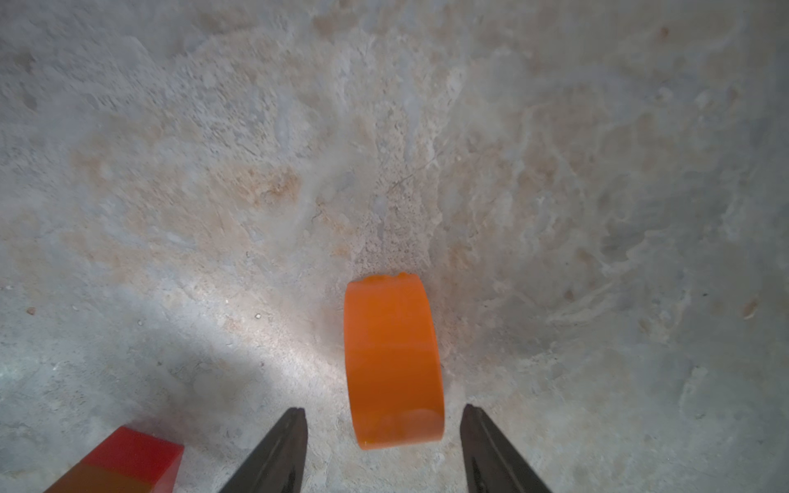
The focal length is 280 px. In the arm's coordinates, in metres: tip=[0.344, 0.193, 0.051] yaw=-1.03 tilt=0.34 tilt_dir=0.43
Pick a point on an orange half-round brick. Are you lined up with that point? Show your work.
Orange half-round brick: at (391, 354)
Spot straight below the gripper: (383, 409)
Offset right in the picture ≈ 0.003 m
Offset up in the picture ≈ 0.019 m
Picture right, in the arm's axes = (cos(yaw), sin(yaw)) = (cos(-1.03), sin(-1.03)) = (0.515, -0.857)
Picture up, in the arm's axes = (-sin(yaw), cos(yaw)) = (0.857, 0.515)
Move = offset right × picture right + offset up × picture up = 0.003 × (0.515, -0.857) + 0.019 × (0.857, 0.515) = (0.018, 0.007) m
New position = tip + move = (0.344, 0.193) + (0.018, 0.007) = (0.362, 0.200) m
Length of the move = √(0.018² + 0.007²) = 0.019 m
Lined up (within 0.02 m)? 0.019 < 0.02, so yes
